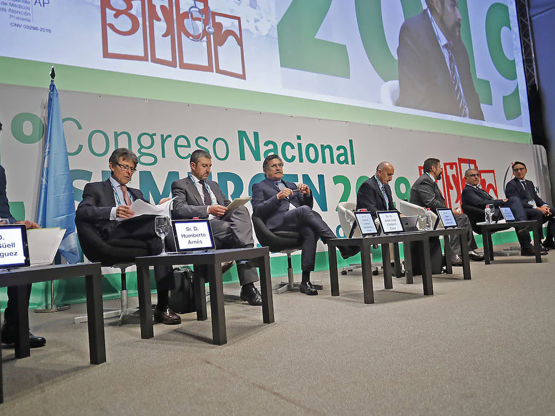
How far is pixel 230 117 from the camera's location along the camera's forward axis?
4.64m

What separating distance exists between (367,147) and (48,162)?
3.68 metres

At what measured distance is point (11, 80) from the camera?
359 centimetres

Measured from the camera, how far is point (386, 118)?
6070 mm

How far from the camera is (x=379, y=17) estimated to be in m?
6.17

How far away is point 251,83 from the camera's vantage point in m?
4.87

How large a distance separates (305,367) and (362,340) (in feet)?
1.40

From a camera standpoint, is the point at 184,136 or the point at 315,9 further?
the point at 315,9

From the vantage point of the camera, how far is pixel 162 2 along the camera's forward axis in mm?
4388

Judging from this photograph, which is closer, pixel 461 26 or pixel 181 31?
pixel 181 31

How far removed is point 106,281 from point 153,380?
2.52 m

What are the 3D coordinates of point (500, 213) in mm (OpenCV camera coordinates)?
(2320, 61, 4924)

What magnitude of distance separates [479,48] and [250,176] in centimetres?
496

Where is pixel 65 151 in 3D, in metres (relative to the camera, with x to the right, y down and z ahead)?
(-1.60, -0.42, 3.49)

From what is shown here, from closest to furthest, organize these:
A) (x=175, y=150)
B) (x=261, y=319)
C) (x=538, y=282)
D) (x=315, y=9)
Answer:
(x=261, y=319) → (x=538, y=282) → (x=175, y=150) → (x=315, y=9)

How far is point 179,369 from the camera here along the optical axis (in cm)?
161

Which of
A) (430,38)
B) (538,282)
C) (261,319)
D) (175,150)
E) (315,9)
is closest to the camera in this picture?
(261,319)

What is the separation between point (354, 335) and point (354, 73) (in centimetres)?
444

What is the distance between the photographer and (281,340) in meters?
1.98

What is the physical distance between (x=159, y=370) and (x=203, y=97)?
131 inches

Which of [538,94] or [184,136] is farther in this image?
[538,94]

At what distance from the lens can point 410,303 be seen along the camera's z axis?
2790 millimetres

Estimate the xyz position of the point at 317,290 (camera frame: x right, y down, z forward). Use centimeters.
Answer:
(32, 66, 374)
